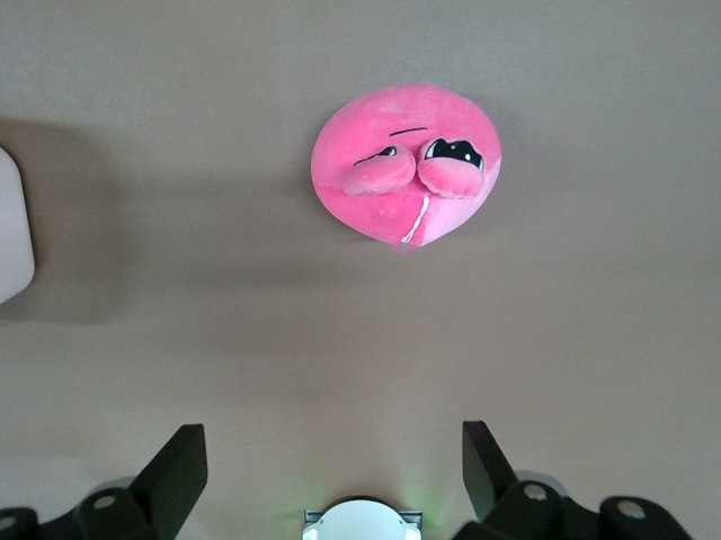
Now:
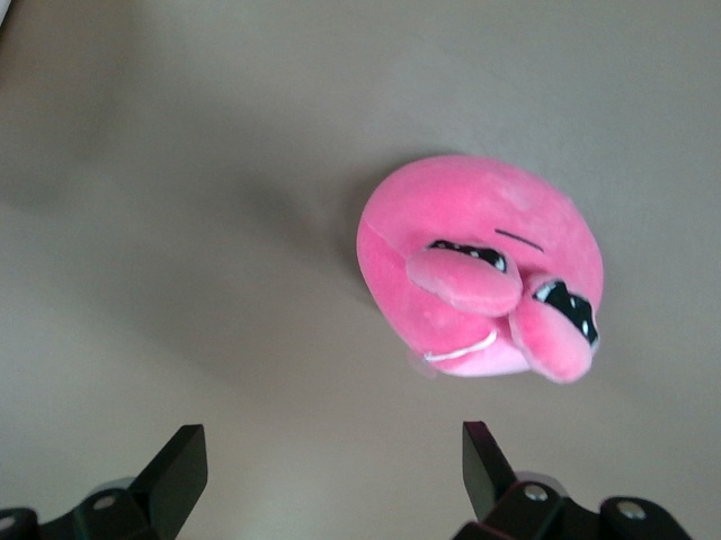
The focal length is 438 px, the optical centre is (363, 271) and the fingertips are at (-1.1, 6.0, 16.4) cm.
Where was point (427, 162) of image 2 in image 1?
[330, 121]
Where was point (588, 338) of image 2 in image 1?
[472, 161]
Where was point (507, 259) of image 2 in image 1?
[397, 146]
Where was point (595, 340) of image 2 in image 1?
[482, 159]
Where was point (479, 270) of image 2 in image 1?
[378, 162]
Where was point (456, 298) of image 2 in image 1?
[374, 186]
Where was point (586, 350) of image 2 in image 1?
[473, 168]
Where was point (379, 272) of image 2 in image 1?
[341, 208]
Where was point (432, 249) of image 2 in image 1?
[351, 169]
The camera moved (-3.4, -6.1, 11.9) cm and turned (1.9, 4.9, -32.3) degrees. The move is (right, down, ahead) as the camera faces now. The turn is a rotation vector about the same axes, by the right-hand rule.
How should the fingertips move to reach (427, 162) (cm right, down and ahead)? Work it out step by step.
In image 1: (330, 121)
Lens distortion: small
Corrected for the turn = (330, 121) rotated by (-1.9, -4.9, 32.3) degrees = (375, 131)
Shift in x = 375 − 427 = -52 px
Pixels from centre = 375 − 363 = 12 px
Depth = (focal length × move right − pixels from centre × move ahead) / shift = (438 × (-3.4) − 12 × 11.9) / (-52) = (-1489.2 − 142.8) / (-52) = -1632 / (-52) = 31.4 cm
Right of the camera = (x − centre x) × depth / focal length = (427 − 363) × 31.4 / 438 = 4.6 cm
Down from the camera = (y − centre y) × depth / focal length = (162 − 271) × 31.4 / 438 = -7.8 cm
Offset = (right, down, depth) − fingertips = (4.6, -7.8, 31.4) − (-1.1, 6.0, 16.4) = (5.7, -13.8, 15.0) cm
Is that point where the fingertips would close? no
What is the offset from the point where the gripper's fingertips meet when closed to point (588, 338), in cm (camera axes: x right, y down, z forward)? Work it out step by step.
In image 1: (472, 161)
Lens distortion: small
Corrected for the turn = (472, 161) rotated by (-1.9, -4.9, 32.3) degrees = (471, 241)
Shift in x = 471 − 588 = -117 px
Pixels from centre = 471 − 363 = 108 px
Depth = (focal length × move right − pixels from centre × move ahead) / shift = (438 × (-3.4) − 108 × 11.9) / (-117) = (-1489.2 − 1285.2) / (-117) = -2774.4 / (-117) = 23.7 cm
Right of the camera ≈ 12.3 cm
Down from the camera ≈ 3.6 cm
Offset = (right, down, depth) − fingertips = (12.3, 3.6, 23.7) − (-1.1, 6.0, 16.4) = (13.4, -2.4, 7.3) cm
Is that point where the fingertips would close? no
